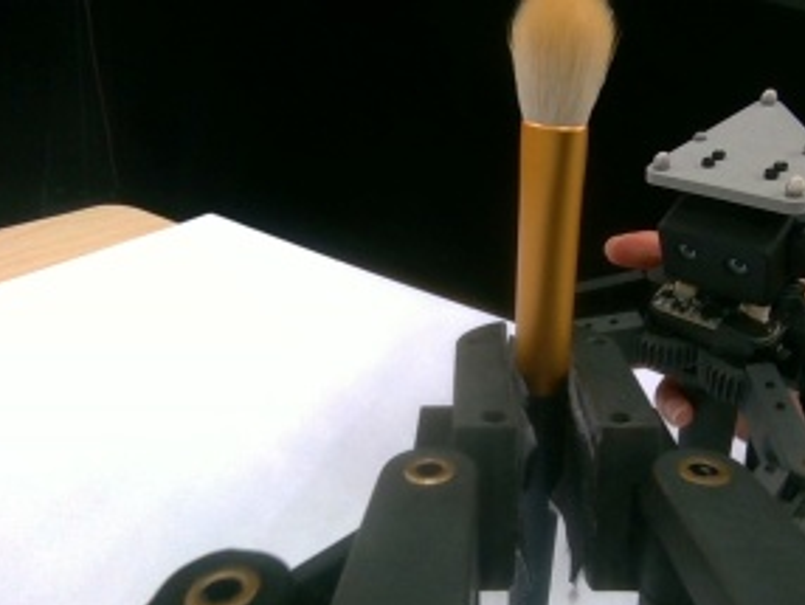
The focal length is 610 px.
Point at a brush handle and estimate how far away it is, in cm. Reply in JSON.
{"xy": [553, 147], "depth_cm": 8.0}
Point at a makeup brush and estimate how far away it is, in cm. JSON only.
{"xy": [561, 32], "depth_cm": 7.4}
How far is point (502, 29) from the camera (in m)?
0.992
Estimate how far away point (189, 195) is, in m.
1.330
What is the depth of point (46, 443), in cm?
27.5
